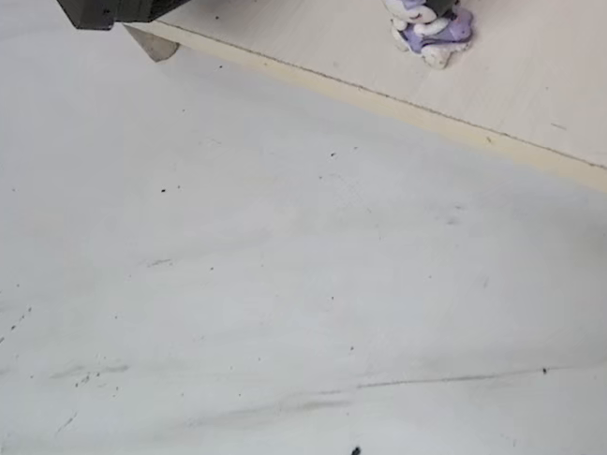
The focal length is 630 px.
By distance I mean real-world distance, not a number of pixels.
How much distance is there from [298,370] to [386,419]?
4.7cm

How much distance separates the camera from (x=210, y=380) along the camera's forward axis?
0.31 metres

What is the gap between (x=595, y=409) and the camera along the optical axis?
0.23m

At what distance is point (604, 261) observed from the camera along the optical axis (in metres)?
0.25

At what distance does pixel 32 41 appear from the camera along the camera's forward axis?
0.52 m

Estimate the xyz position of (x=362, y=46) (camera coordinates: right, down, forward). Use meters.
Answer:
(0.027, -0.077, 0.272)

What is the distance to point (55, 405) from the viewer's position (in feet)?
1.13

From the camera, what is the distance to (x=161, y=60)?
436 millimetres

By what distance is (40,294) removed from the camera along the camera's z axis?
38.4 centimetres

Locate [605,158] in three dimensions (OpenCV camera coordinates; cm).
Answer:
(10.4, -2.2, 20.1)

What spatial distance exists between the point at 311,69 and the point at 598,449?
18.4 cm

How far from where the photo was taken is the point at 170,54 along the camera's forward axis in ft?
1.42

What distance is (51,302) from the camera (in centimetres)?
37.8

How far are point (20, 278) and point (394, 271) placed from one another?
227 mm

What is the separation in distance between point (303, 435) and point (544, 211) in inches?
5.46

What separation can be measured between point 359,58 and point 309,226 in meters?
0.09

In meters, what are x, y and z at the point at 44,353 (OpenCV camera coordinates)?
(-0.130, 0.057, 0.363)
